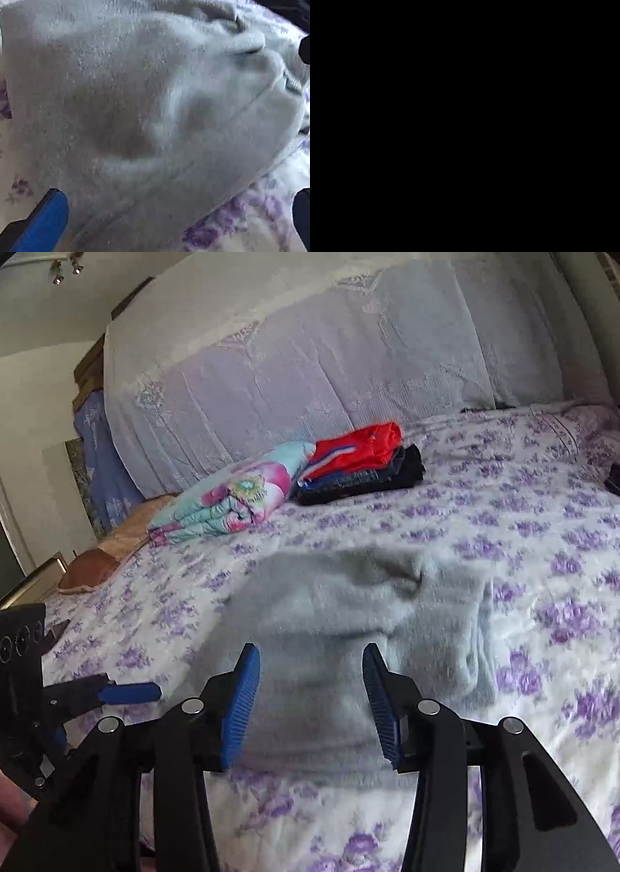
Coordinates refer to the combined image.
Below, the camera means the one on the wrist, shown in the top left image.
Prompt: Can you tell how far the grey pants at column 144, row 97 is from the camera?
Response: 0.161 m

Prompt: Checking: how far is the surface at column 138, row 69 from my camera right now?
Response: 0.170 m

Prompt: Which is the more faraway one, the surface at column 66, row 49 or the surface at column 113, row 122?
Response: the surface at column 66, row 49

